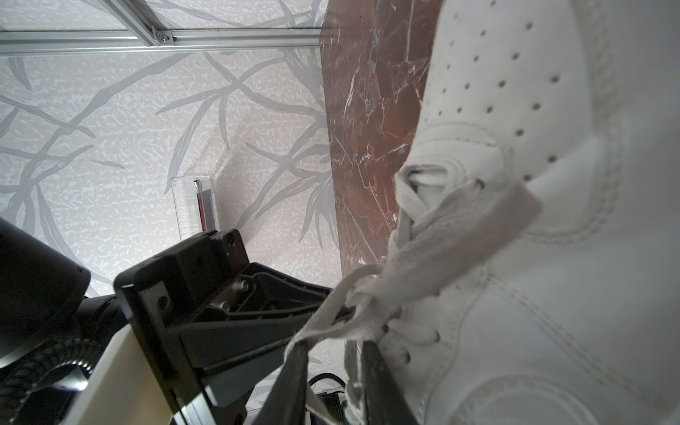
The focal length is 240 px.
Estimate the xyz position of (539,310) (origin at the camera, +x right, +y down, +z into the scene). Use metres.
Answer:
(0.058, 0.025, 0.067)

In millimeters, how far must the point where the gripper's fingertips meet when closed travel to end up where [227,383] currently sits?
61

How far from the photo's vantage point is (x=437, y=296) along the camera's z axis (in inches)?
3.27

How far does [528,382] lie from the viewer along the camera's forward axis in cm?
6.8

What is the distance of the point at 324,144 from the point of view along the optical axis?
2.277 ft

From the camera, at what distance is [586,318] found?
63 millimetres

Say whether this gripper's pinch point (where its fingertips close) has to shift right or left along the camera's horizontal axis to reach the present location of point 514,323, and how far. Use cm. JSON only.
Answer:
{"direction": "right", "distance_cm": 5.4}

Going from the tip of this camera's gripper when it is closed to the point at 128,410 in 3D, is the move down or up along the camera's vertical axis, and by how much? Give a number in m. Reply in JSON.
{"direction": "down", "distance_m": 0.028}

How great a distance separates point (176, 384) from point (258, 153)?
60.9cm

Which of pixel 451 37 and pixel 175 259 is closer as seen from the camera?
pixel 451 37

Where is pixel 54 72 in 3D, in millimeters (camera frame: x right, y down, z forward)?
(-646, -312, 559)

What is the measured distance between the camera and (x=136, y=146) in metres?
0.611

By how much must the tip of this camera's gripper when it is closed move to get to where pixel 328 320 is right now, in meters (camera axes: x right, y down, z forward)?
(0.000, -0.007, 0.009)

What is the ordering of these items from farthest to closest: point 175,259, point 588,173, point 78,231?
point 78,231 > point 175,259 > point 588,173

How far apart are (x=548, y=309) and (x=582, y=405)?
2.4cm

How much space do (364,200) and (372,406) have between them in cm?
34.6

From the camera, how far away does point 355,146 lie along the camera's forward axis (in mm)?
414

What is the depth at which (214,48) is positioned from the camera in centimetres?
60.2

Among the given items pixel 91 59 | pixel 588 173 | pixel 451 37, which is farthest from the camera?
pixel 91 59

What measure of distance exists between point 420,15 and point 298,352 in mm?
243

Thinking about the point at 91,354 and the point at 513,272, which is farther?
the point at 91,354

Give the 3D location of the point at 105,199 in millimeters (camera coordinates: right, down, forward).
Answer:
(-581, -35, 616)

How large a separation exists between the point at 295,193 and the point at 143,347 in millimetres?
596

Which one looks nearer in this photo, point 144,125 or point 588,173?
point 588,173

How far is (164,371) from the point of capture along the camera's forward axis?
4.77 inches

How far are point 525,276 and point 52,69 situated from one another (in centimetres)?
92.0

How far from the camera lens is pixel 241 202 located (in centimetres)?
67.9
